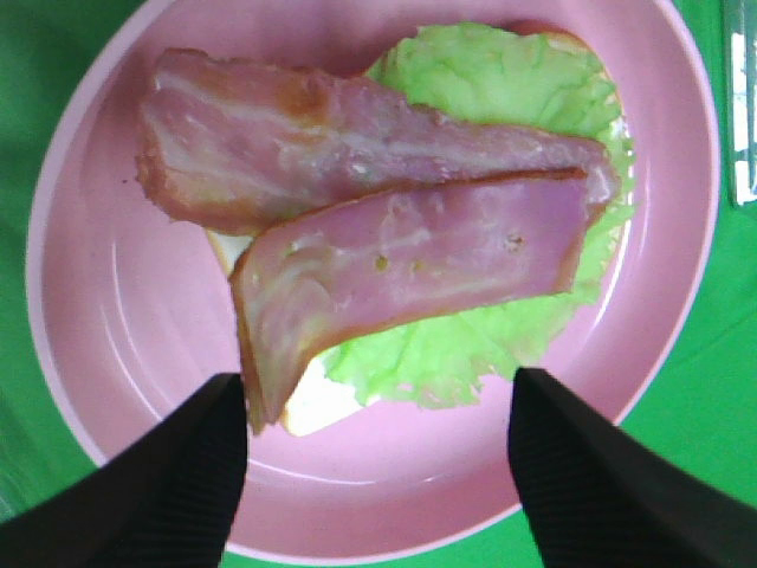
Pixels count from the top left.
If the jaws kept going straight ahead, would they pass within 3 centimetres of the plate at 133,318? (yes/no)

no

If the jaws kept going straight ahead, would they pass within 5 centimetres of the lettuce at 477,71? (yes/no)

no

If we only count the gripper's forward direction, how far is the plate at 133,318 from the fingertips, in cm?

Roughly 5.0 centimetres ahead of the tips.

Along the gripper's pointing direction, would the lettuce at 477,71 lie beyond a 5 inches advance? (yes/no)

no

